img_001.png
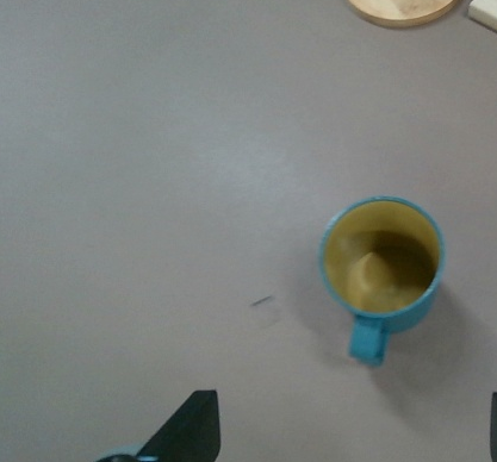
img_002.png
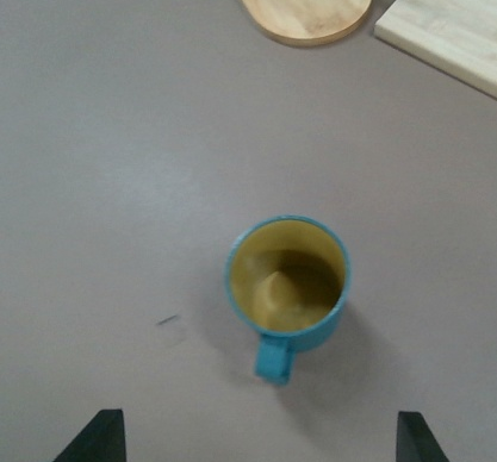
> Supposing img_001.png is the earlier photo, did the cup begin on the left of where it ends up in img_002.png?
no
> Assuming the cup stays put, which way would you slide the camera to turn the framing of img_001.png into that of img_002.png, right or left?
right
